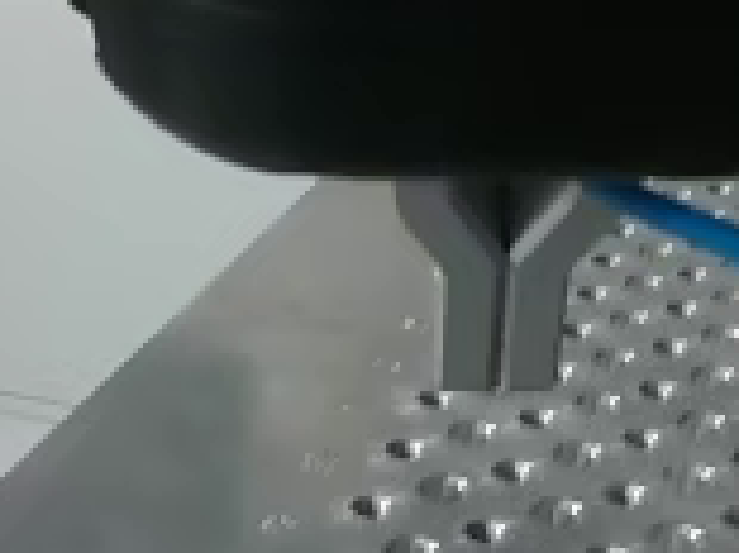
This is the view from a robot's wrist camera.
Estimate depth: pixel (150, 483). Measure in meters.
~0.250 meters
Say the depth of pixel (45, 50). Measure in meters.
~1.364 meters
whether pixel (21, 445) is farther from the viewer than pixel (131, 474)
Yes
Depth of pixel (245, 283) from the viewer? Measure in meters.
~0.324 meters
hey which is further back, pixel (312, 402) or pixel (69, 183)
Pixel (69, 183)
